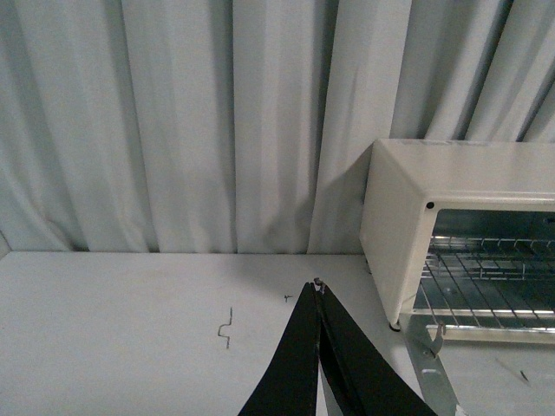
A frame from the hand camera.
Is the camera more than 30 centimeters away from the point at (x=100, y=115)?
yep

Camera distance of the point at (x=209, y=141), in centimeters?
The point at (x=209, y=141) is at a depth of 49.4 centimeters.

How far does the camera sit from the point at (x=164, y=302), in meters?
Looking through the camera, the point at (x=164, y=302) is about 0.468 meters away.

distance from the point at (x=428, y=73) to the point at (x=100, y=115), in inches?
The vector from the point at (x=428, y=73) to the point at (x=100, y=115) has a length of 17.8 inches.

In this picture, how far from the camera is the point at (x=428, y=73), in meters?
The range from the camera to the point at (x=428, y=73) is 0.470 meters.

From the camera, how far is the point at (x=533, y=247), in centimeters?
The point at (x=533, y=247) is at a depth of 50.5 centimeters.

